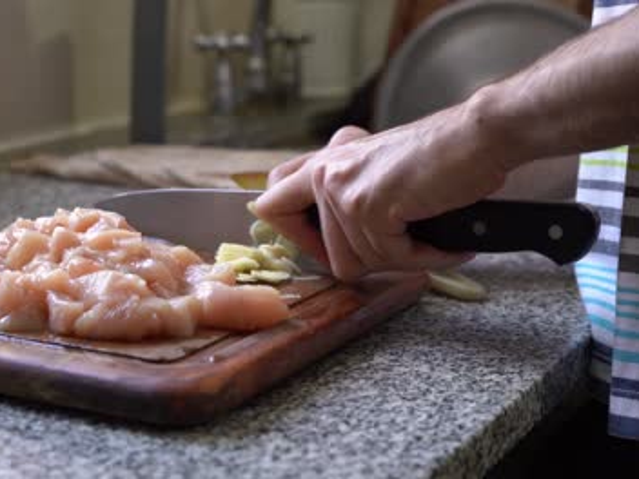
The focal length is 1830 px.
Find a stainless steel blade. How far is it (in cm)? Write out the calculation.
Pixel: (187, 215)
Endpoints: (95, 205), (253, 220)
Apparent size = √((253 − 95)² + (220 − 205)²) = 159 px
True size ≈ 10.8 cm
Depth = focal length × true size ÷ apparent size = 1830 × 10.8 ÷ 159 = 124.3 cm
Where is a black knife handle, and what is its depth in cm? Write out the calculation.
Pixel: (514, 229)
Endpoints: (407, 227), (598, 229)
Apparent size = √((598 − 407)² + (229 − 227)²) = 191 px
True size ≈ 11.4 cm
Depth = focal length × true size ÷ apparent size = 1830 × 11.4 ÷ 191 = 109.2 cm
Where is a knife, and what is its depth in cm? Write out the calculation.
Pixel: (440, 233)
Endpoints: (98, 207), (596, 233)
Apparent size = √((596 − 98)² + (233 − 207)²) = 499 px
True size ≈ 30.1 cm
Depth = focal length × true size ÷ apparent size = 1830 × 30.1 ÷ 499 = 110.4 cm
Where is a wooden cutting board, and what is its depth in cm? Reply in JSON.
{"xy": [138, 367], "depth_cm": 97.6}
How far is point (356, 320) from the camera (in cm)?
109.7
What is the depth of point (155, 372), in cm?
96.8
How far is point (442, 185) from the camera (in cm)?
105.9
